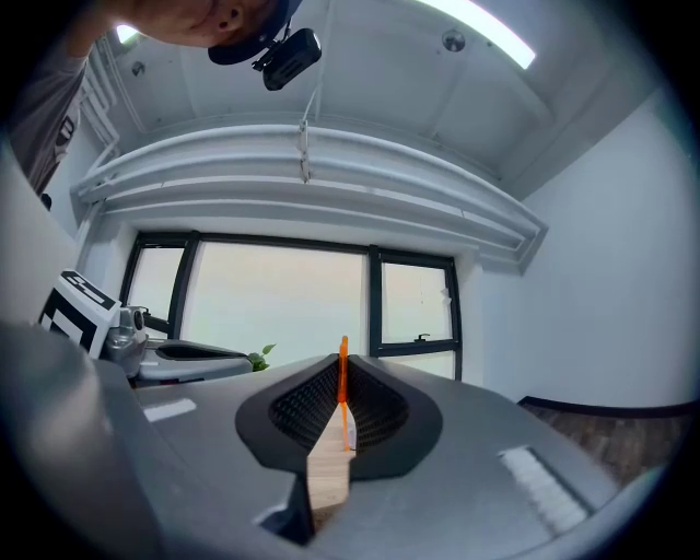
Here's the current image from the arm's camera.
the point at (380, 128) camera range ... 147.2 centimeters
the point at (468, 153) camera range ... 159.6 centimeters
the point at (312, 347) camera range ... 117.6 centimeters
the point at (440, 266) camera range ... 152.9 centimeters
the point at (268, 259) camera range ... 129.9 centimeters
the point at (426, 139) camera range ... 155.3 centimeters
